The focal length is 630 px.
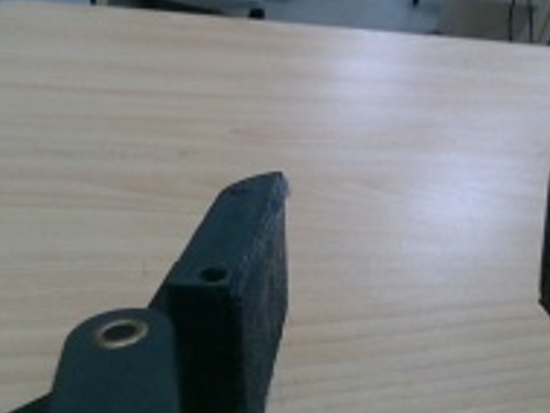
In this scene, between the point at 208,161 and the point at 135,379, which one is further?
the point at 208,161

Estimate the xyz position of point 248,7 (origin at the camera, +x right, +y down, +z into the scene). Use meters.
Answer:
(-0.078, -0.637, 2.020)

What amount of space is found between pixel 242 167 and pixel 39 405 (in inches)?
12.14

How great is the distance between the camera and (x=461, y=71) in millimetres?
535

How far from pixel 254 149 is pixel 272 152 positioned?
11mm

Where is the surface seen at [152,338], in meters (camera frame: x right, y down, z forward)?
(-0.012, 0.014, 0.068)

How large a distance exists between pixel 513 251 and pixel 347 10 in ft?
6.821

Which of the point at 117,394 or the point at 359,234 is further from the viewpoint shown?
the point at 359,234

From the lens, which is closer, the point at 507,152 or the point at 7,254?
the point at 7,254

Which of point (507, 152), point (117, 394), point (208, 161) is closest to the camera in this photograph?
point (117, 394)

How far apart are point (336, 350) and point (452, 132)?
0.755 feet

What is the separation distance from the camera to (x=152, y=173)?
1.177ft

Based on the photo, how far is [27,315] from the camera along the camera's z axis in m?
0.273

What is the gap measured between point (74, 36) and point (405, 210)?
278 mm

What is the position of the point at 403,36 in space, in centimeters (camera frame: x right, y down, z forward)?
(12.1, -16.0, 57.8)

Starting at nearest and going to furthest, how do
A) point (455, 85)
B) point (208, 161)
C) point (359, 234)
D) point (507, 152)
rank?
point (359, 234) < point (208, 161) < point (507, 152) < point (455, 85)

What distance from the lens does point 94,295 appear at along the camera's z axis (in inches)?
11.23

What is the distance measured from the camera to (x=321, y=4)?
2.290 metres

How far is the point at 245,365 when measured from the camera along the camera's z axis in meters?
0.077

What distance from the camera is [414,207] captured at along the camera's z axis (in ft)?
1.209

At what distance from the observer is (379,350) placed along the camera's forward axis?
0.919 ft

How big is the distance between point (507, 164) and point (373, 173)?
0.105 m

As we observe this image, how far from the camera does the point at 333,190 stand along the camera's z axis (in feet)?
1.212
